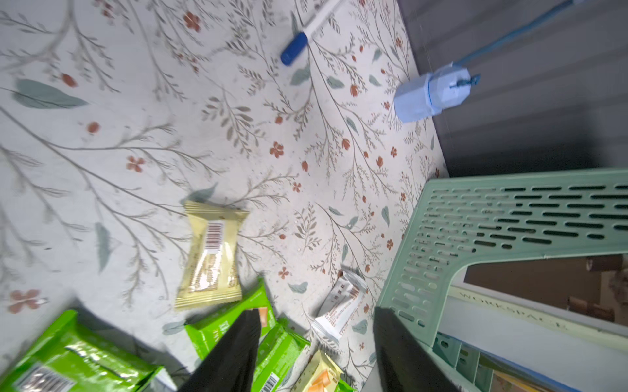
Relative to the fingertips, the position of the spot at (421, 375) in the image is lower.
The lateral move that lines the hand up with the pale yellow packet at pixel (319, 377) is 0.7 centimeters right.
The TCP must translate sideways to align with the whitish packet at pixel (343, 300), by 3.8 centimeters right.
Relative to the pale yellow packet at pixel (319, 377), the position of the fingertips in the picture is higher.
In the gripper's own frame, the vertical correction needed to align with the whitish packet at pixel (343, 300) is 14.6 centimeters down.
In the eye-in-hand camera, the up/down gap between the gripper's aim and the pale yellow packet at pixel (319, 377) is 20.6 centimeters down.
